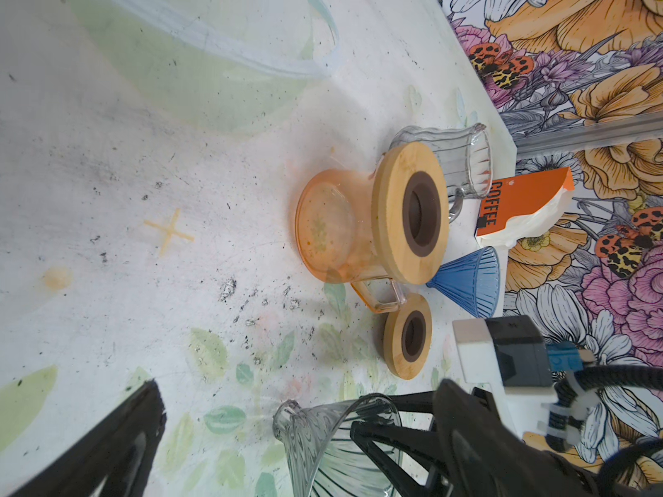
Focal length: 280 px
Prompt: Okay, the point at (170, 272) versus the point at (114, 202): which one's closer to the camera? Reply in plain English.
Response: It's the point at (114, 202).

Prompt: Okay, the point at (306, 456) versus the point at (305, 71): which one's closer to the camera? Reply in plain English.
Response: It's the point at (306, 456).

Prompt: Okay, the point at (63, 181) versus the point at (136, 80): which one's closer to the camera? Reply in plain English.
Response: It's the point at (63, 181).

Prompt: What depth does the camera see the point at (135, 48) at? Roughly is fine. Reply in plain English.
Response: 16 cm.

